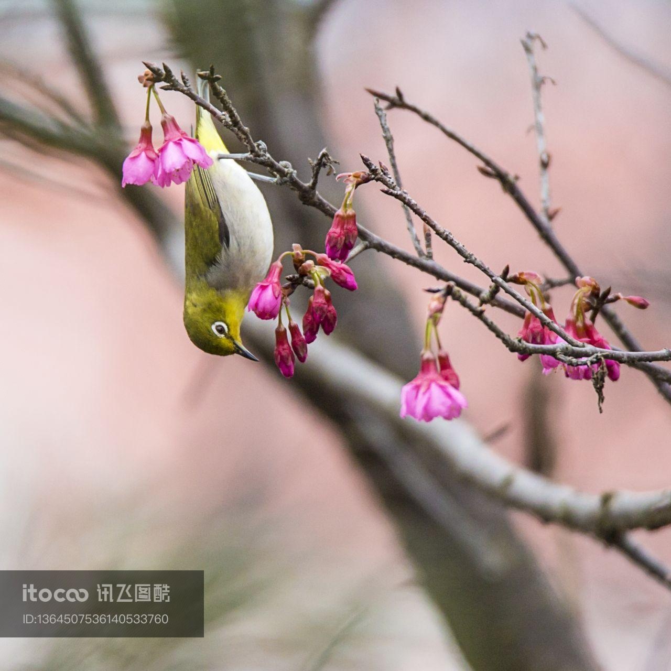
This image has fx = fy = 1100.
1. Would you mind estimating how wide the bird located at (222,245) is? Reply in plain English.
To fit around the bird located at (222,245), the fingers should spread 3.6cm.
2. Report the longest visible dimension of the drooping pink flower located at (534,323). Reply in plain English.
End to end, the drooping pink flower located at (534,323) spans about 3.5cm.
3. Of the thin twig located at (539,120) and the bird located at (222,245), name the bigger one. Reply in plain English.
Comparing the thin twig located at (539,120) and the bird located at (222,245), the one that measures more along its longest axis is the bird.
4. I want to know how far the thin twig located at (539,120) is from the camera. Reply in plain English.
The thin twig located at (539,120) sits 45.0cm from the camera.
